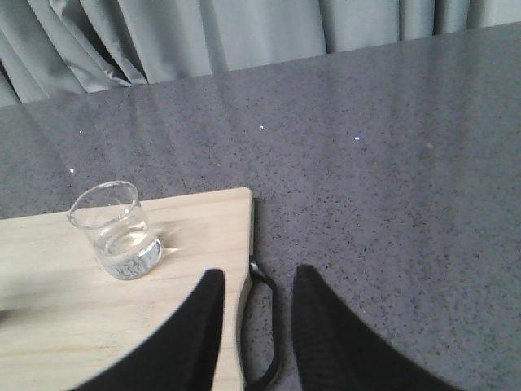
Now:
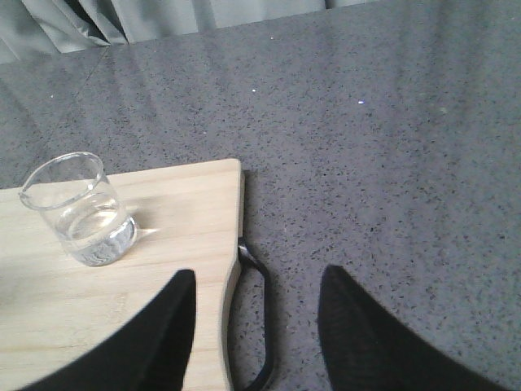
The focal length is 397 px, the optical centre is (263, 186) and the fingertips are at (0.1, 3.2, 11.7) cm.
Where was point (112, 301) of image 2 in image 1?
[142, 309]
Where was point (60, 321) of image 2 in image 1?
[98, 326]
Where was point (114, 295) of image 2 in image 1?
[143, 304]
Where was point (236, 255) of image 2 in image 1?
[248, 270]
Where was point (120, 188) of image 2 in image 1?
[148, 213]
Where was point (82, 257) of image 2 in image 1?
[116, 271]
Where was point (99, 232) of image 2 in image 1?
[131, 250]
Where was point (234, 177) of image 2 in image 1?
[245, 203]
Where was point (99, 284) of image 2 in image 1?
[130, 295]
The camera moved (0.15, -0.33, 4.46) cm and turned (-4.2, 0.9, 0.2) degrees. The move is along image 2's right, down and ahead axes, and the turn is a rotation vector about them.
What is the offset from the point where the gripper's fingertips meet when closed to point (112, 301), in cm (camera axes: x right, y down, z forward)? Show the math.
Match in image 1: (142, 309)
Lens distortion: small
Without the rotation = (142, 309) rotated by (4.2, -0.9, -0.2) degrees = (138, 279)
Disparity in x = 138 - 112 = 26 px
Pixels from centre = 138 - 263 = -125 px
Depth = (focal length · move right - pixels from centre · move ahead) / disparity = (397 · 0.15 - (-125) · 4.46) / 26 = (59.55 - (-557.5)) / 26 = 617.05 / 26 = 23.7 cm
Right of the camera ≈ -8.9 cm
Down from the camera ≈ 6.8 cm
Offset = (right, down, depth) - fingertips = (-8.9, 6.8, 23.7) - (0.1, 3.2, 11.7) = (-9.0, 3.6, 12.0) cm
Between the fingers? no
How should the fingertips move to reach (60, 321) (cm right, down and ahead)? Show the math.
Match in image 1: (98, 326)
Lens distortion: small
Without the rotation = (98, 326) rotated by (4.2, -0.9, -0.2) degrees = (95, 295)
Disparity in x = 95 - 60 = 35 px
Pixels from centre = 95 - 263 = -168 px
Depth = (focal length · move right - pixels from centre · move ahead) / disparity = (397 · 0.15 - (-168) · 4.46) / 35 = (59.55 - (-749.28)) / 35 = 808.83 / 35 = 23.1 cm
Right of the camera ≈ -11.6 cm
Down from the camera ≈ 7.7 cm
Offset = (right, down, depth) - fingertips = (-11.6, 7.7, 23.1) - (0.1, 3.2, 11.7) = (-11.7, 4.5, 11.4) cm
Between the fingers? no
